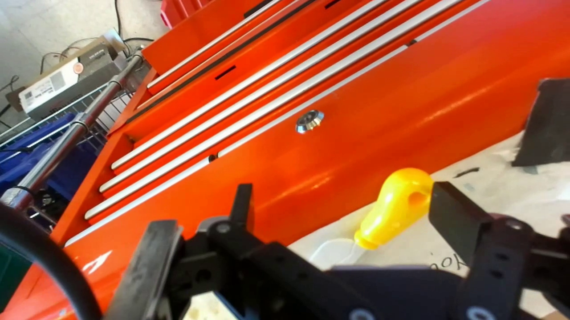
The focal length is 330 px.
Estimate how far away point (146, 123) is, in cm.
49.9
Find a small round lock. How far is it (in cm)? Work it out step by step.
Position in the image: (309, 121)
Edge pixels: (296, 129), (322, 112)
Span in the image = √((322 − 296)² + (129 − 112)²) = 31 px
Physical span ≈ 2.2 cm
Depth = focal length × physical span / span in the image = 330 × 2.2 / 31 = 23.4 cm
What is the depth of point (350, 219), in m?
0.196
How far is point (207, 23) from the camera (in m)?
0.664
